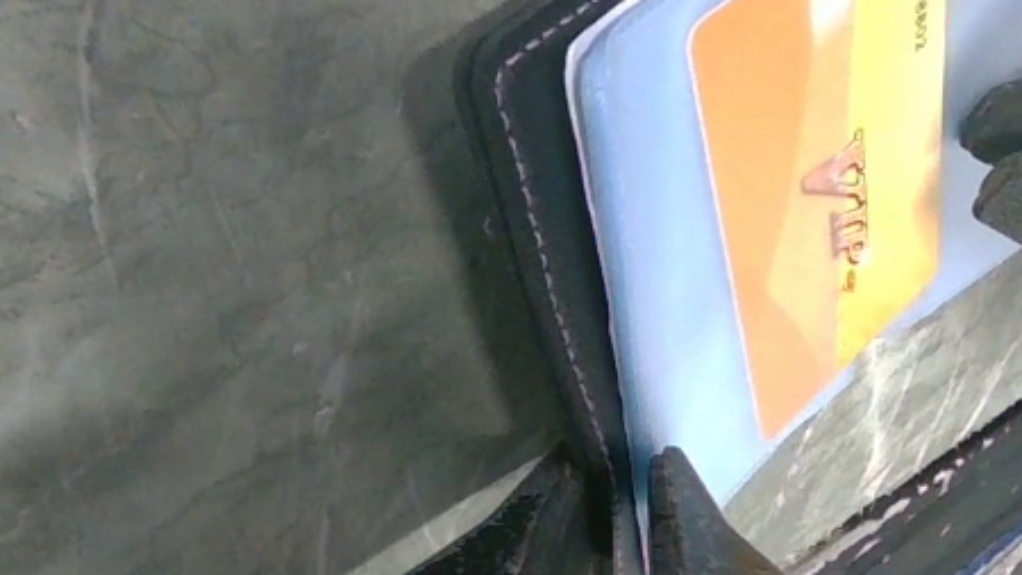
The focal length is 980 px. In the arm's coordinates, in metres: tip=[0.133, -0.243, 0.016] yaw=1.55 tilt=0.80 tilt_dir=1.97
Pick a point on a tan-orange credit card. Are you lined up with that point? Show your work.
Tan-orange credit card: pixel (818, 48)
Spot straight below the gripper: (563, 419)
Offset right in the image ≈ 0.038 m
Offset up in the image ≈ 0.055 m
Image right, in the arm's axes = (cos(yaw), sin(yaw)) = (cos(1.55), sin(1.55)) = (0.021, 1.000)
Image up, in the arm's axes = (-sin(yaw), cos(yaw)) = (-1.000, 0.021)
Move = offset right × image right + offset up × image up = 0.038 × (0.021, 1.000) + 0.055 × (-1.000, 0.021) = (-0.054, 0.039) m
New position = tip + move = (0.133, -0.243) + (-0.054, 0.039) = (0.079, -0.204) m
Length of the move = √((-0.054)² + 0.039²) = 0.067 m
Lined up (within 0.02 m)? 0.067 ≥ 0.02, so no
